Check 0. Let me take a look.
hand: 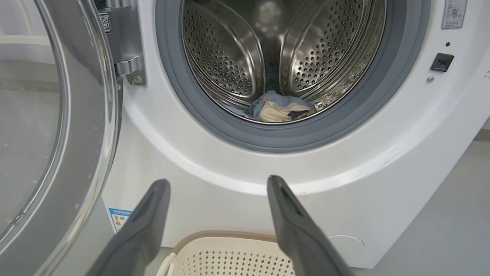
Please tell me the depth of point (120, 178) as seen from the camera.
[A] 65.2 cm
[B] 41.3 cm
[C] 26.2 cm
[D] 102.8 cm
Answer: B
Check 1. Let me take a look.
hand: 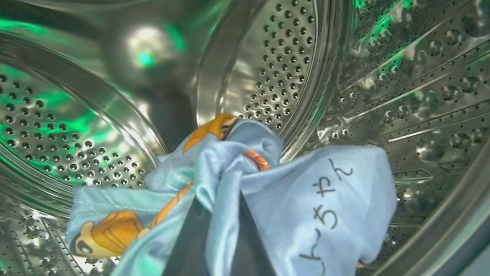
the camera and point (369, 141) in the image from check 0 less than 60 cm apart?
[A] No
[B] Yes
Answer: B
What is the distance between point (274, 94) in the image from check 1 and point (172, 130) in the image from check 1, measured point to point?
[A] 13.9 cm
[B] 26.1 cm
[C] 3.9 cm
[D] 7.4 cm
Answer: A
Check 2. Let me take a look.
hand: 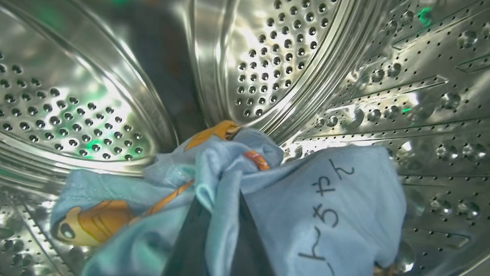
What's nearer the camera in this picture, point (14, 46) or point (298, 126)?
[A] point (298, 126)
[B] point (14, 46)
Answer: B
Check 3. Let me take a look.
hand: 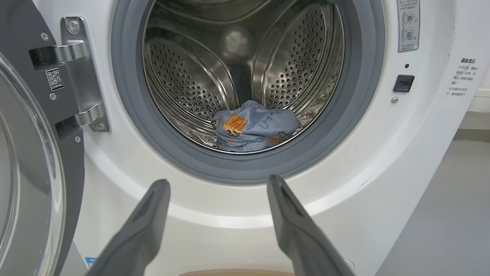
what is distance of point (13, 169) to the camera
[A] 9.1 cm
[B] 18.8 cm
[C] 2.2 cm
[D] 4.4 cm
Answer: B
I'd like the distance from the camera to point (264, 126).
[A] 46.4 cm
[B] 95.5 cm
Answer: A
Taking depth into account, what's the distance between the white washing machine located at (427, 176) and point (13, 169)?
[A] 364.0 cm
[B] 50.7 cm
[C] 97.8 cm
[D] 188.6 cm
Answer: B
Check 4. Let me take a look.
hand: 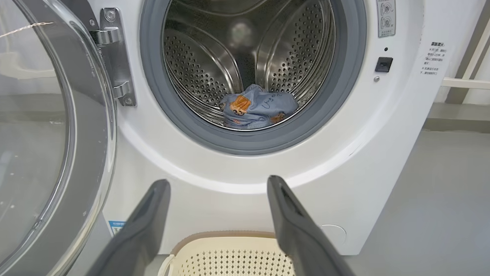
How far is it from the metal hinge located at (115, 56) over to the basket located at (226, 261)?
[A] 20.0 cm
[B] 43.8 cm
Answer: B
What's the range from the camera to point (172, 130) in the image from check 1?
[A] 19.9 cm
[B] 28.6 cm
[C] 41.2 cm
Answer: B
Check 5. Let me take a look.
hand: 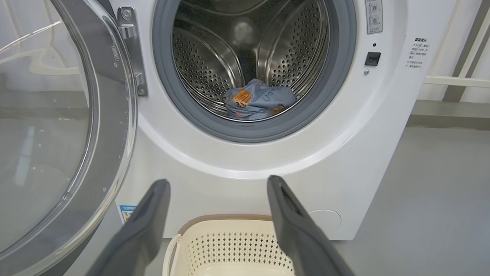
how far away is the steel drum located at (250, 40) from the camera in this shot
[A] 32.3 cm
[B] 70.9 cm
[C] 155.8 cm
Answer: B
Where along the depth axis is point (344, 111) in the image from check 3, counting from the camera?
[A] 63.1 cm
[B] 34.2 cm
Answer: B
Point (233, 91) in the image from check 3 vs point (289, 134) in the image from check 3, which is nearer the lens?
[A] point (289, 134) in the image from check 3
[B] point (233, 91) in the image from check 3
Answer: A
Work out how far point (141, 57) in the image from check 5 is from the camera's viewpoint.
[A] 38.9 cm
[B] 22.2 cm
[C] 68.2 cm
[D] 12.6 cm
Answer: A
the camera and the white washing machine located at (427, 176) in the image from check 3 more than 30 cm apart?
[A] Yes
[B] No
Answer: A
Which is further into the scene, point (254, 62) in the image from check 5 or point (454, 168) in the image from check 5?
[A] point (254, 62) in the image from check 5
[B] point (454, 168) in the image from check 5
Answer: B
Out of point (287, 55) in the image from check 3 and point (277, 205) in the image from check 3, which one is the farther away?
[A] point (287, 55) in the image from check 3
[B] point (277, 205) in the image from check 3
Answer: A
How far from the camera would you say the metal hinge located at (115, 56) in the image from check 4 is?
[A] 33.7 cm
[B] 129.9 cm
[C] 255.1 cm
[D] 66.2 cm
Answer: A
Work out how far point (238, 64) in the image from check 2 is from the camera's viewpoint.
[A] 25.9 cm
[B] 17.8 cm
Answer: A
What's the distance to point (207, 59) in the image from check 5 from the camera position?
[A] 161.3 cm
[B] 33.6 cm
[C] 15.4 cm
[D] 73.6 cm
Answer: D
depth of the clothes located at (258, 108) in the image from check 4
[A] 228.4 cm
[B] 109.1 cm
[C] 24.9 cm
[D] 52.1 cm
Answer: D
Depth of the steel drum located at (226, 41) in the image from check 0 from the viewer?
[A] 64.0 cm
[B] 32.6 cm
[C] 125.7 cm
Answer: A
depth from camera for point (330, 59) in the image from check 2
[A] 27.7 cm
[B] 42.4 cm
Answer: A
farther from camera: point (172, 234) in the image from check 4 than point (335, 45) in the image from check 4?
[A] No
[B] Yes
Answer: B
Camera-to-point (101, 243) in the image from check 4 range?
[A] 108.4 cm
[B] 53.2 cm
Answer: B
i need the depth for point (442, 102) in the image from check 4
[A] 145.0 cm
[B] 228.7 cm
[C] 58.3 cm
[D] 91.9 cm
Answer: A
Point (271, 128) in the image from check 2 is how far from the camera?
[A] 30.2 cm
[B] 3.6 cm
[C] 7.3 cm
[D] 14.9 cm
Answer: A
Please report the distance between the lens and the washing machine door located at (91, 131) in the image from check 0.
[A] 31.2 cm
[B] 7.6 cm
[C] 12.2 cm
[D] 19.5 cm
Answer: D
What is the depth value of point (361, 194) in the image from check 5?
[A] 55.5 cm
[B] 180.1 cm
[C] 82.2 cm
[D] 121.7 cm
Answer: A
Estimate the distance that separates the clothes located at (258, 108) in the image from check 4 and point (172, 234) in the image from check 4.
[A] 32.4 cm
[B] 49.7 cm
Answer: A
